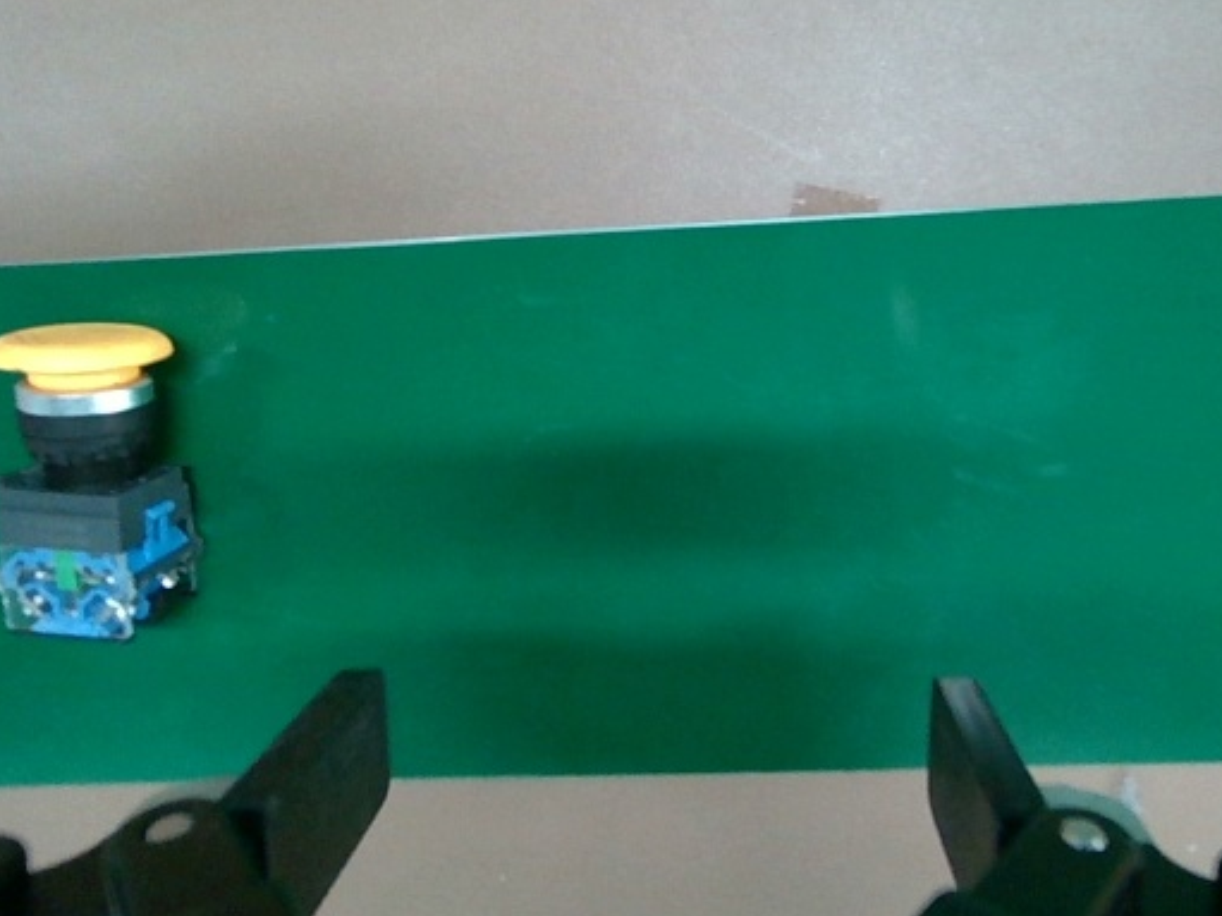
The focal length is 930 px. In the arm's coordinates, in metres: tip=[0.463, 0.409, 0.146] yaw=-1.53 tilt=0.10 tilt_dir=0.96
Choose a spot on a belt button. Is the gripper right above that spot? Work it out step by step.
Belt button: at (77, 481)
Going straight down, the gripper lands at: (709, 571)
Gap right in the image ~ -0.161 m
Gap up in the image ~ 0.029 m
Image right, in the arm's axes = (cos(yaw), sin(yaw)) = (cos(-1.53), sin(-1.53)) = (0.041, -0.999)
Image up, in the arm's axes = (-sin(yaw), cos(yaw)) = (0.999, 0.041)
Move = gap right * image right + gap up * image up = -0.161 * (0.041, -0.999) + 0.029 * (0.999, 0.041) = (0.022, 0.162) m
New position = tip + move = (0.463, 0.409) + (0.022, 0.162) = (0.485, 0.571) m
Distance to move = sqrt(0.022**2 + 0.162**2) = 0.163 m
Lined up (within 0.02 m)? 0.163 >= 0.02, so no
